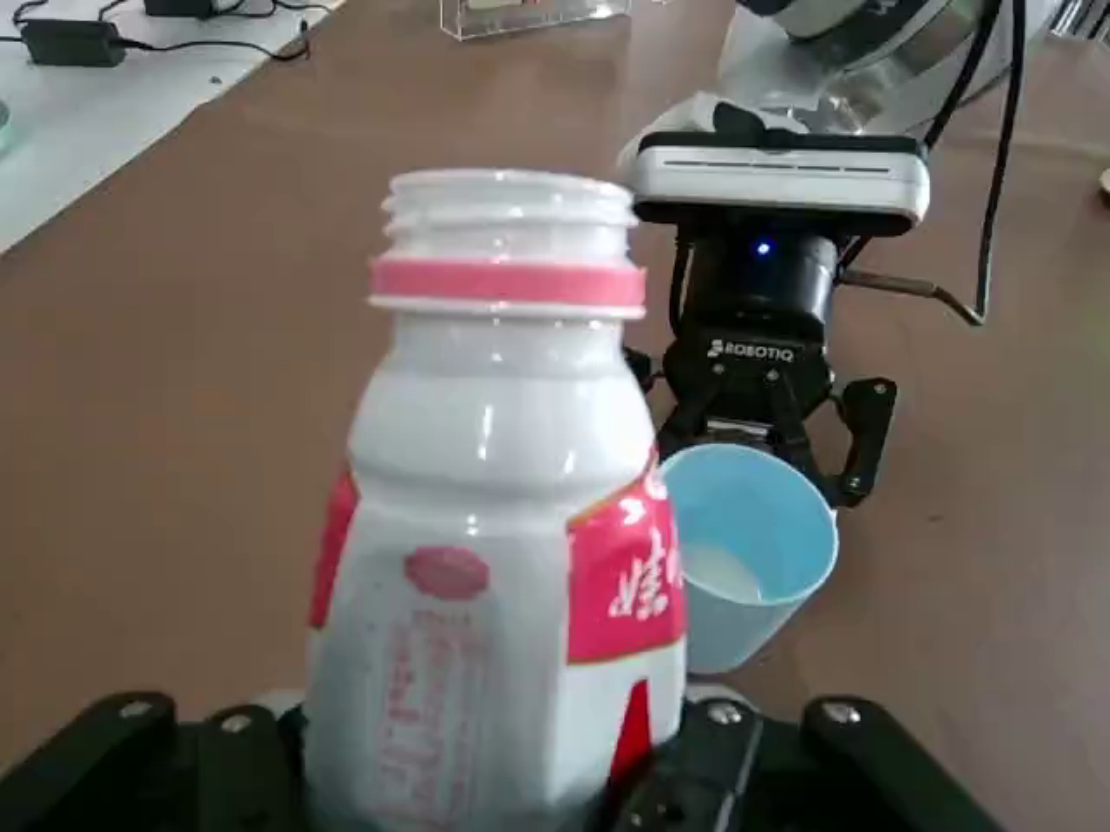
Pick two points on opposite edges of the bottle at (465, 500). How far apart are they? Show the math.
Actual size: about 4.6 cm
Endpoints: (333, 500), (666, 500)
Apparent size = 666 - 333 = 333 px
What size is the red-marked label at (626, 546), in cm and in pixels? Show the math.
Actual size: about 2.3 cm
Endpoints: (626, 487), (626, 654)
Apparent size = 654 - 487 = 167 px
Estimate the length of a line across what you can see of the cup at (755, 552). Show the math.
Actual size: about 7.7 cm
Endpoints: (741, 446), (768, 638)
Apparent size = sqrt((768 - 741)^2 + (638 - 446)^2) = 194 px
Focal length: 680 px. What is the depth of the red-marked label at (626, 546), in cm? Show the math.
Depth = focal length * actual size / apparent size = 680 * 2.3 / 167 = 9.4 cm
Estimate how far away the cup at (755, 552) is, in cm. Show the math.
Depth = focal length * actual size / apparent size = 680 * 7.7 / 194 = 27.0 cm
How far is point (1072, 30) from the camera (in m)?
1.138
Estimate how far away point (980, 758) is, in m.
0.285
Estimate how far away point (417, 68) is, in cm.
79.6
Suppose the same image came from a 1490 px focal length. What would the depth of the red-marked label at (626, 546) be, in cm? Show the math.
Depth = focal length * actual size / apparent size = 1490 * 2.3 / 167 = 20.5 cm
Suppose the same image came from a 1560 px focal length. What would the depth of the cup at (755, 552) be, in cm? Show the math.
Depth = focal length * actual size / apparent size = 1560 * 7.7 / 194 = 61.9 cm
